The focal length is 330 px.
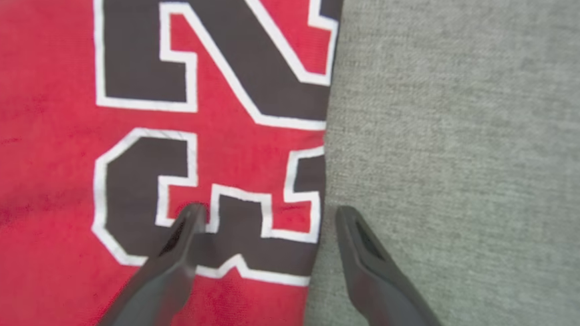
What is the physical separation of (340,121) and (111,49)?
0.071 m

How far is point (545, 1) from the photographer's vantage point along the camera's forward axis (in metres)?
0.099

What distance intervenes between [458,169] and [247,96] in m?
0.063

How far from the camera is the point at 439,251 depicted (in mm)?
96

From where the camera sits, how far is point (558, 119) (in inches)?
3.71

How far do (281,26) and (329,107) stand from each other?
0.098 ft

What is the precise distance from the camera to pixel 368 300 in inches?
3.05

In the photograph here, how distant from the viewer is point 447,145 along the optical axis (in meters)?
0.098

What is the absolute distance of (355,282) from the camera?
0.269 ft

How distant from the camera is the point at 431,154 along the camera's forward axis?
0.324 ft

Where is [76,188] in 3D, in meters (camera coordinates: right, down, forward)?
(-0.067, 0.008, 0.096)

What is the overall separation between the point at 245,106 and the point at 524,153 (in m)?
0.077

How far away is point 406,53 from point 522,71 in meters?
0.031

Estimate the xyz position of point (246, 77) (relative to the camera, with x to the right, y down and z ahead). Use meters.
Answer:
(-0.012, -0.023, 0.088)

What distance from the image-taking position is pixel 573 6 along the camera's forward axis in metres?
0.098

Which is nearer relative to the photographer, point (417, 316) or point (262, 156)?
point (417, 316)

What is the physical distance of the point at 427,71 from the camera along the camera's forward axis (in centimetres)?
10.1

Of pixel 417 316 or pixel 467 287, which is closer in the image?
pixel 417 316

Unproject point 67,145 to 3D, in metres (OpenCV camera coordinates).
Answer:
(-0.070, -0.006, 0.096)
